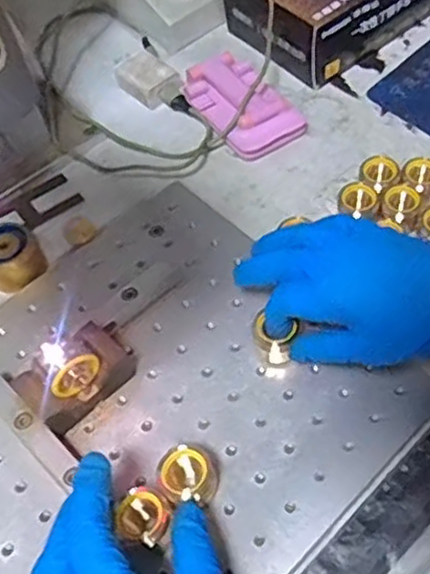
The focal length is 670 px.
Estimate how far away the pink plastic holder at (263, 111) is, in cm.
58.0
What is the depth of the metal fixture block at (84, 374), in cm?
41.0
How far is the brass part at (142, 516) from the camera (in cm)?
36.5
